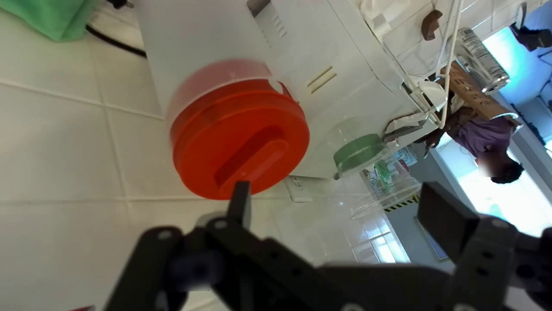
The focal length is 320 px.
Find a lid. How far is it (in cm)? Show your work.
Position in the image: (240, 130)
Edges: (174, 161), (305, 117)
Size in pixels = √((305 − 174)² + (161 − 117)²) = 138 px
Actual size ≈ 10.6 cm
Distance = focal length × actual size ÷ size in pixels = 320 × 10.6 ÷ 138 = 24.6 cm
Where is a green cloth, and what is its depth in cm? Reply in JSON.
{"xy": [56, 16], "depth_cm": 30.5}
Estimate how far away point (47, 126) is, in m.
0.27
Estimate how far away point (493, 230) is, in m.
0.11
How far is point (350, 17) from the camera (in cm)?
33.8
